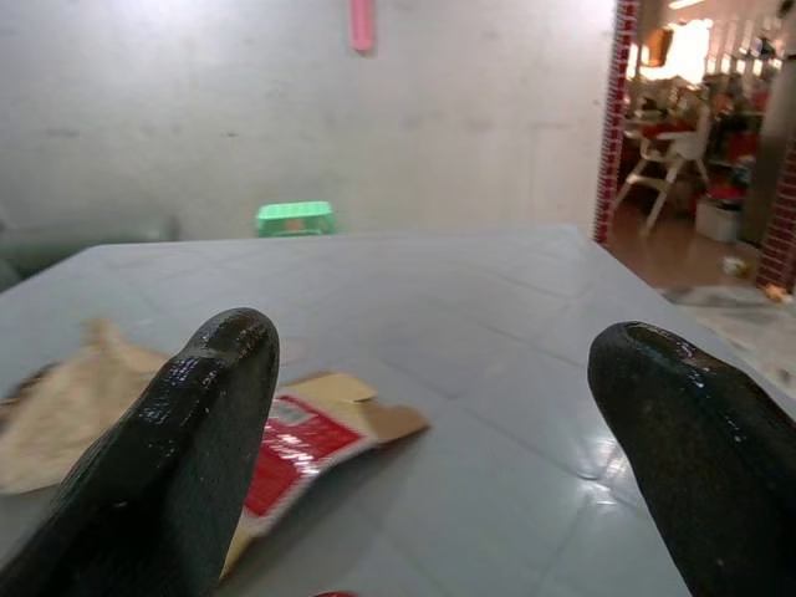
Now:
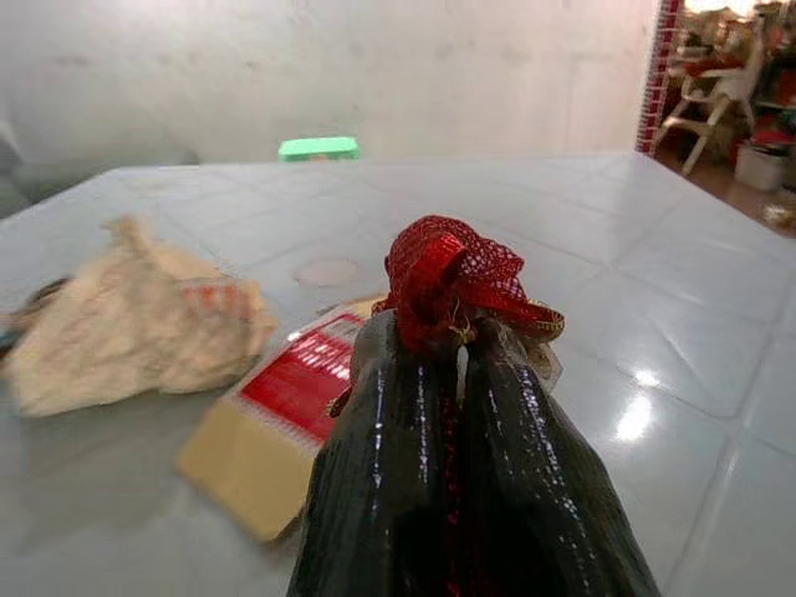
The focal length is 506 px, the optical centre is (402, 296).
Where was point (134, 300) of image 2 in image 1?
[101, 391]
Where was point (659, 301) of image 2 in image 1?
[561, 374]
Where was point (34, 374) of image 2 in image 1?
[12, 458]
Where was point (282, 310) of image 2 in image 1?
hidden
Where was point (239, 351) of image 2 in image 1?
hidden
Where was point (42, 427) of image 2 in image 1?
[15, 503]
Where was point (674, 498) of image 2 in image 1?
[533, 549]
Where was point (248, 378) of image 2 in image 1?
hidden
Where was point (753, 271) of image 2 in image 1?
hidden
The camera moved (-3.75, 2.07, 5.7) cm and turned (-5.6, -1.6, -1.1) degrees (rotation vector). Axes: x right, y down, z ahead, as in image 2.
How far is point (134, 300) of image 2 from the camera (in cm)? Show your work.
Match in image 1: (101, 391)
Lens distortion: small
Corrected for the turn = (101, 391) rotated by (5.6, 1.6, 1.1) degrees = (122, 334)
Parallax in y = 334 - 300 = 34 px
Pixels from centre = 334 - 296 = 38 px
Depth = (focal length × move down - pixels from centre × move ahead) / parallax = (506 × 2.07 - 38 × 5.7) / 34 = (1047.42 - 216.6) / 34 = 830.82 / 34 = 24.4 cm
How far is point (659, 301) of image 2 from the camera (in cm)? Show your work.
Match in image 1: (561, 374)
Lens distortion: small
Corrected for the turn = (561, 374) rotated by (5.6, 1.6, 1.1) degrees = (574, 328)
Parallax in x = 574 - 659 = -85 px
Pixels from centre = 574 - 402 = 172 px
Depth = (focal length × move right - pixels from centre × move ahead) / parallax = (506 × (-3.75) - 172 × 5.7) / (-85) = (-1897.5 - 980.4) / (-85) = -2877.9 / (-85) = 33.9 cm
